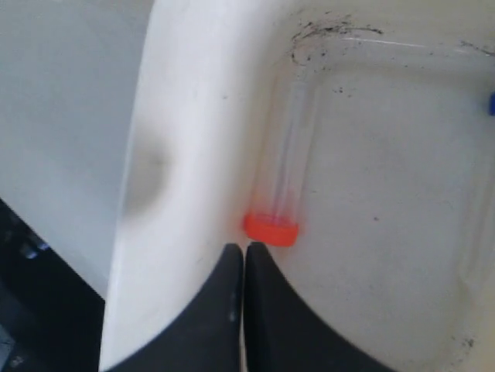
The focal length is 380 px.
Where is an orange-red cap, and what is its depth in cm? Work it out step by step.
Location: (272, 232)
Edges: (243, 225), (296, 237)
Apparent span = √((296 − 243)² + (237 − 225)²) = 54 px
Actual span ≈ 3.6 cm
Depth = focal length × actual span / apparent span = 380 × 3.6 / 54 = 25.3 cm
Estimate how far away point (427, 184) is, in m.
0.23
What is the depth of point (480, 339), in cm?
22.9
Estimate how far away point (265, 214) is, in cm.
25.9
